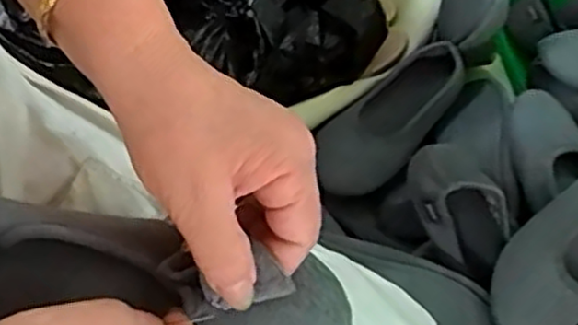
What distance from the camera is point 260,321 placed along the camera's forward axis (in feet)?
1.06

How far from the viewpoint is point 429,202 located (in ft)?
2.39

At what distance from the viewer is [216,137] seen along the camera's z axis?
0.948 feet

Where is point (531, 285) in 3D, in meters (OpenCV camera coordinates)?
(0.230, 0.120, 0.722)

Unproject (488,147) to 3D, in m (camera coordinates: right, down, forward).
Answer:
(0.225, -0.016, 0.857)

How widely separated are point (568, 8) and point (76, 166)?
784 mm

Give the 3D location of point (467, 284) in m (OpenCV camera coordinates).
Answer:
(0.174, 0.123, 0.738)

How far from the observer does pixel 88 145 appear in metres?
0.40

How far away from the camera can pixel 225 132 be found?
0.29m

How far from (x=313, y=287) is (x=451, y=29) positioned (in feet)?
1.97

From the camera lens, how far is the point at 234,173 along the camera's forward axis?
11.48 inches

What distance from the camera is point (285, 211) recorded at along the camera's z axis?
12.21 inches

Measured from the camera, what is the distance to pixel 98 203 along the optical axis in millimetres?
381

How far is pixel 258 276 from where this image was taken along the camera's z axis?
31.5 centimetres

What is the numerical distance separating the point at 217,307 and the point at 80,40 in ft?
0.45

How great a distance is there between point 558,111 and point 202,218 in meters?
0.65

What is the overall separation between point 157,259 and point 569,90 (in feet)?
2.25
